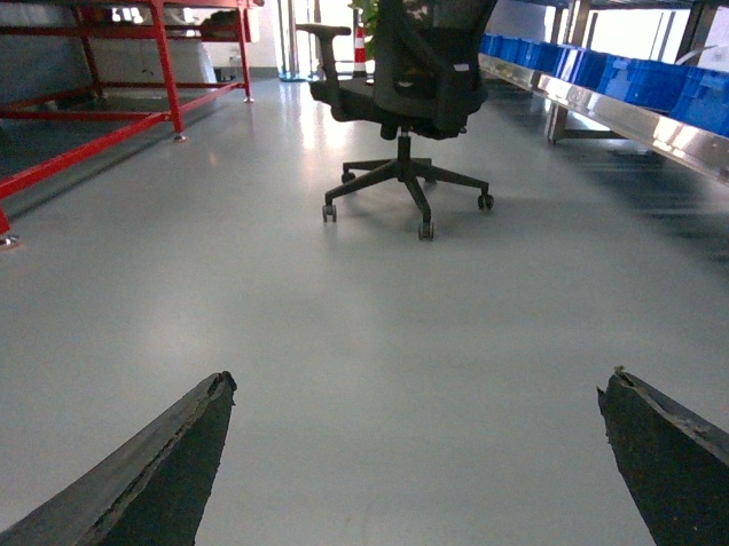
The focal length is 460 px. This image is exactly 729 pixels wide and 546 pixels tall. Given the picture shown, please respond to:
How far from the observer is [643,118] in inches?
59.83

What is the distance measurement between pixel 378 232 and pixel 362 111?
1.309ft

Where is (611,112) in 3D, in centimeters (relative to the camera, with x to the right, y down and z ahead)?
(92.8, -60.4, 171.5)

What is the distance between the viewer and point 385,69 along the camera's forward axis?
138.8 centimetres

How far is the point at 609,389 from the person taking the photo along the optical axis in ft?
0.311

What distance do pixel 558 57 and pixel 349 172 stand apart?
4.110 ft

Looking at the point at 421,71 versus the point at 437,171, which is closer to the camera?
the point at 421,71

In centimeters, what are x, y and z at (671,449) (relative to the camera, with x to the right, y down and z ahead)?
(5.2, 3.0, 7.6)

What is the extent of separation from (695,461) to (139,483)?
0.087 meters

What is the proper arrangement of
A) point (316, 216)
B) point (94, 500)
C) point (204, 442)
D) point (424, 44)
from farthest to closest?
point (316, 216) > point (424, 44) > point (204, 442) > point (94, 500)

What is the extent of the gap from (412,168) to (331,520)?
130.9 cm

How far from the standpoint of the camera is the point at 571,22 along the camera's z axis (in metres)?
2.350

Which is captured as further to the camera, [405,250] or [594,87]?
[594,87]

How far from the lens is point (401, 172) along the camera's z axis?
1715mm

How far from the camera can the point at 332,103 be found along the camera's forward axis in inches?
60.82

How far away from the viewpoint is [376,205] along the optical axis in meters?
1.807

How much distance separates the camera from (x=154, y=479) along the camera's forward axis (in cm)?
7.4

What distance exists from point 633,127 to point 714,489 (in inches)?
71.87

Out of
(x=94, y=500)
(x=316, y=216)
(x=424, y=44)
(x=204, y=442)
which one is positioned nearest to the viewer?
(x=94, y=500)

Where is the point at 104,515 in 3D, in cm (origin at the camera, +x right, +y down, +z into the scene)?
(-3.7, 3.4, 6.5)

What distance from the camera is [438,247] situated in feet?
4.867

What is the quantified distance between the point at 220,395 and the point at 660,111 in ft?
6.127

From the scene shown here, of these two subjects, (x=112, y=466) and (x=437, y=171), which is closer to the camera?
(x=112, y=466)
